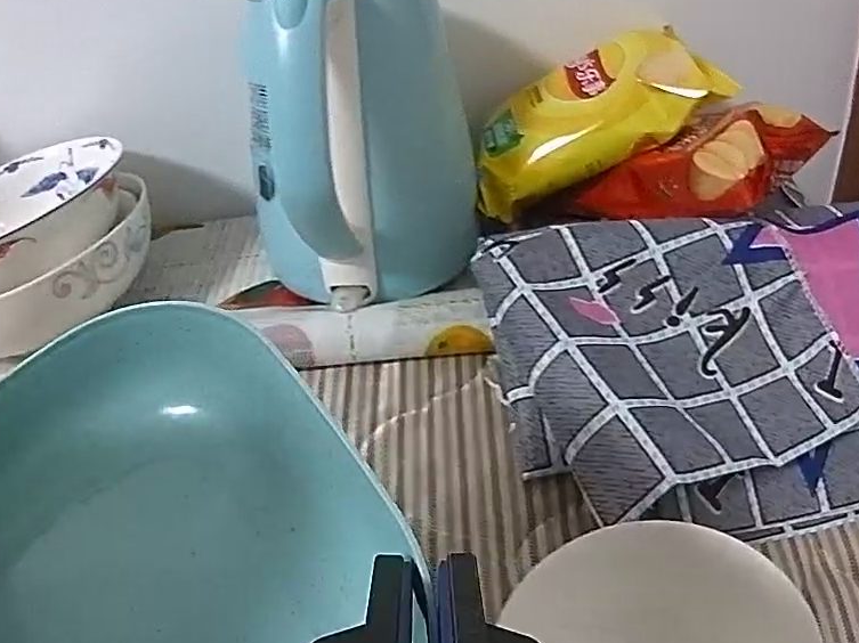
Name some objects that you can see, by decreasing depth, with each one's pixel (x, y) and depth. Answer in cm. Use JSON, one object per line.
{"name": "yellow chip bag", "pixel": [633, 91], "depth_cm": 39.7}
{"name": "red chip bag", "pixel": [726, 161], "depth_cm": 34.8}

